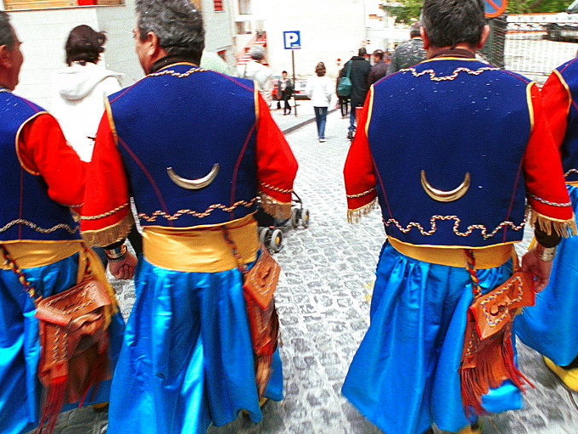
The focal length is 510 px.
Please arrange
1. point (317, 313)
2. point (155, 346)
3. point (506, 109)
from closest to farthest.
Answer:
point (506, 109)
point (155, 346)
point (317, 313)

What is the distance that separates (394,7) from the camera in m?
29.3

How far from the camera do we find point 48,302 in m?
2.28

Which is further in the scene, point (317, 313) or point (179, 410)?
point (317, 313)

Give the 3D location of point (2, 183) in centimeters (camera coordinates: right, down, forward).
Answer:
(-117, -14, 217)

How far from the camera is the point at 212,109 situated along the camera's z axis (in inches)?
77.9

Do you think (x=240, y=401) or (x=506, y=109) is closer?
(x=506, y=109)

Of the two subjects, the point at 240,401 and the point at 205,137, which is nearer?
the point at 205,137

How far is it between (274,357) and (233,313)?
0.51 metres

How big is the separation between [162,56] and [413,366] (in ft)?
5.32

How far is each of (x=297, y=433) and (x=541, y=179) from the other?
1.70 metres

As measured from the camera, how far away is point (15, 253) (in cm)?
233

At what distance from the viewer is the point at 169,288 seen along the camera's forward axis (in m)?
2.17

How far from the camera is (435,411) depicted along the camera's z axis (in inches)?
86.2

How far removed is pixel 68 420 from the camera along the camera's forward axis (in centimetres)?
283

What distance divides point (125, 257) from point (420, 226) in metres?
1.30

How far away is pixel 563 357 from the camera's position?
2.70 m

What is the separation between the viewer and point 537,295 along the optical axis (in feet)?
9.16

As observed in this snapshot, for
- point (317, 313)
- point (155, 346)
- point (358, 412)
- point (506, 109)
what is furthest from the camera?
point (317, 313)

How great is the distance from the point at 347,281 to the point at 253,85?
2.44 m

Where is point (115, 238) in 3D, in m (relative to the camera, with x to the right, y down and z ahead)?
(-0.70, 0.09, 2.13)

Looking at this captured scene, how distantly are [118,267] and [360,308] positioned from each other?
1985 mm

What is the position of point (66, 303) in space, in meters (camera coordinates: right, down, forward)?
(-0.98, 0.38, 2.33)
